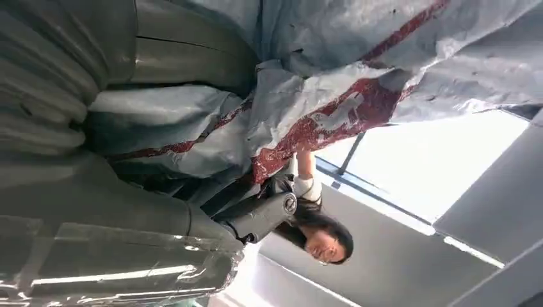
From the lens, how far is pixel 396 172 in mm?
2688

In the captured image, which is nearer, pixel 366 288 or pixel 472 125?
pixel 472 125

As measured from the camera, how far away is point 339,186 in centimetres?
288.8

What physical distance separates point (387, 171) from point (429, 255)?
38.91 inches

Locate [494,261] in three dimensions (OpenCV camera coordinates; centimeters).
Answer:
(207.2, 99.1, 255.2)

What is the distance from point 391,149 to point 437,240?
1021mm

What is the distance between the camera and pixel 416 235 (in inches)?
109.11

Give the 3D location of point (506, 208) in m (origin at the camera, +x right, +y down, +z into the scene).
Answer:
(1.991, 0.447, 2.326)

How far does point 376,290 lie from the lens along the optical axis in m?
3.252

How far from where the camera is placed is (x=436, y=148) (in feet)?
8.065

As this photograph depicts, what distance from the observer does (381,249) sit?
2.995 m

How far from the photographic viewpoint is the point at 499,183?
2.266 metres

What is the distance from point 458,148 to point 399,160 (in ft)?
1.607

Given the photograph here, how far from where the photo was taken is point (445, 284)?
9.439 feet

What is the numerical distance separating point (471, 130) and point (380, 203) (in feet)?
3.372

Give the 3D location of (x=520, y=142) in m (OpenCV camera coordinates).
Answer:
(1.892, -0.102, 2.085)

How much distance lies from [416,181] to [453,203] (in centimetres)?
36.5

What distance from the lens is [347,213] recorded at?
2987 mm

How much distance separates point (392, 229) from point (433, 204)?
475 mm
